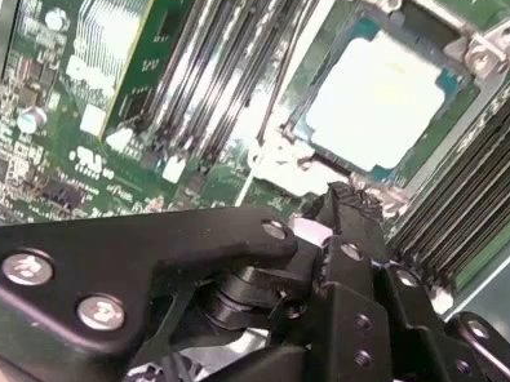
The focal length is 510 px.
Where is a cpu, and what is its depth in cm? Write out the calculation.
Location: (382, 94)
Endpoints: (340, 156), (411, 51)
Size in pixels = sqrt((411 - 340)**2 + (156 - 51)**2) = 127 px
Actual size ~ 4.8 cm
Distance from the camera = focal length * actual size / size in pixels = 510 * 4.8 / 127 = 19.3 cm
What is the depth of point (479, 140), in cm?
20.8
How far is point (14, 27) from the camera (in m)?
0.20
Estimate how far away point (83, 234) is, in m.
0.08
